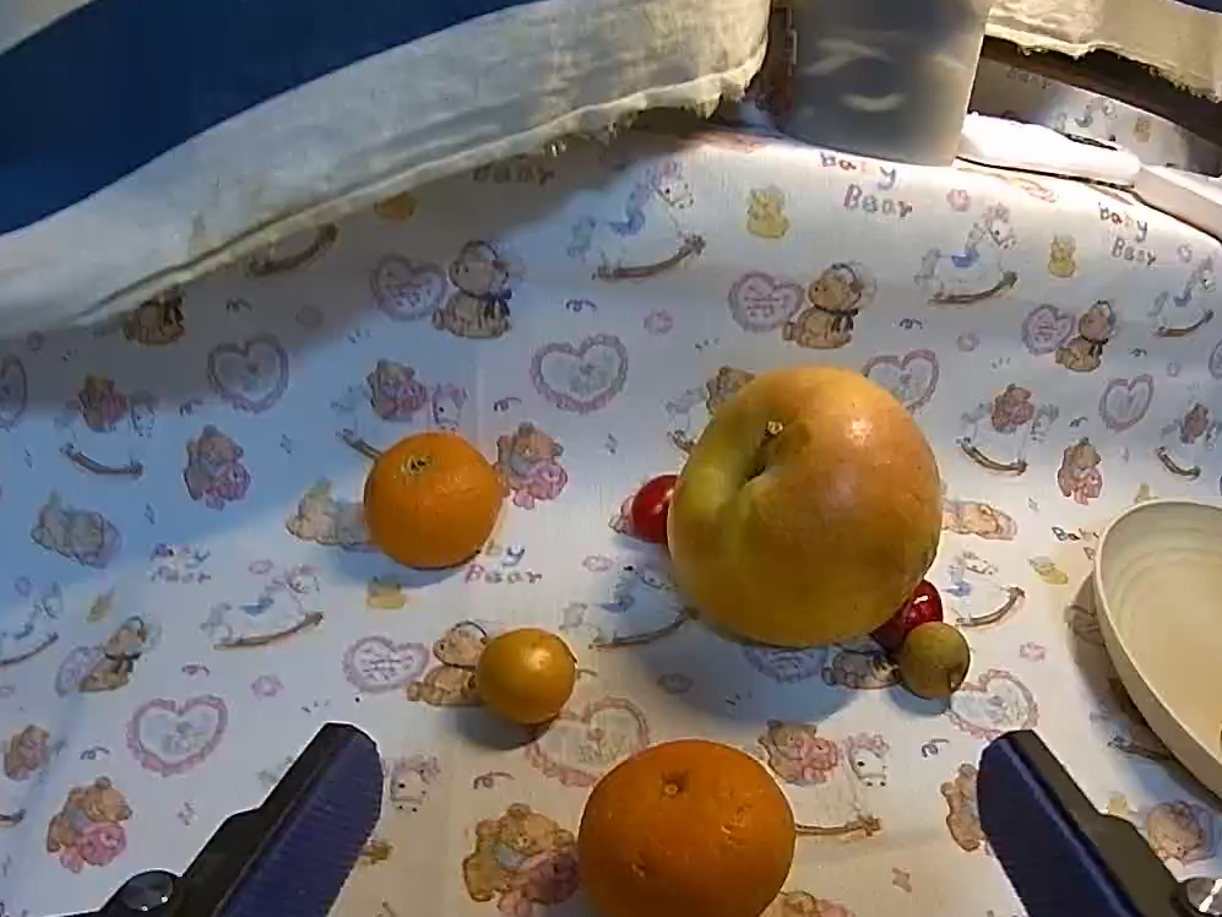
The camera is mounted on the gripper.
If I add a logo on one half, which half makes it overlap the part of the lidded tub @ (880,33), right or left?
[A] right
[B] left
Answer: [A]
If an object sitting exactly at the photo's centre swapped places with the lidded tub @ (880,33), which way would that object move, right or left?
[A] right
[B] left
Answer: [A]
